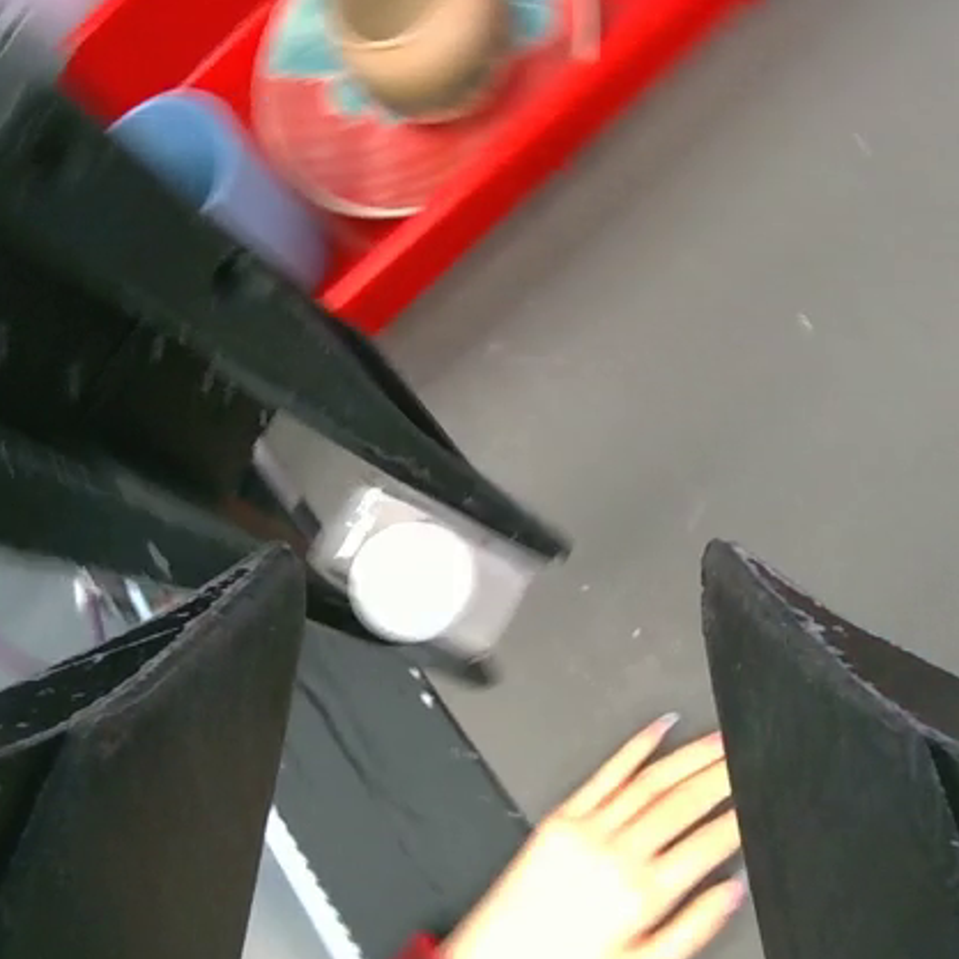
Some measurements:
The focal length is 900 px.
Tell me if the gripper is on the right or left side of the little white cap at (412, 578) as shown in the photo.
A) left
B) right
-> B
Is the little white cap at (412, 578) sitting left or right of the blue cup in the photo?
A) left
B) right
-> B
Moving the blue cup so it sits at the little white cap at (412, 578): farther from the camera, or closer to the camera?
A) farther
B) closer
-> B
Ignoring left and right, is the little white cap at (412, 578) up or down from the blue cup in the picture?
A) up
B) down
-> B
